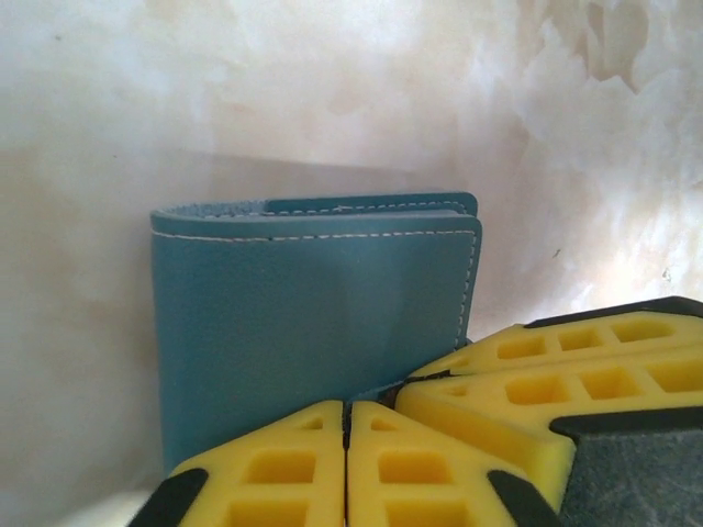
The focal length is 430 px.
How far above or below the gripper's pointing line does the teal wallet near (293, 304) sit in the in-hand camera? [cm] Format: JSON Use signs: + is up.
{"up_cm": 3.1}

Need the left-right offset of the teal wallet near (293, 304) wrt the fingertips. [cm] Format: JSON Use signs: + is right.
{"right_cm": -1.0}

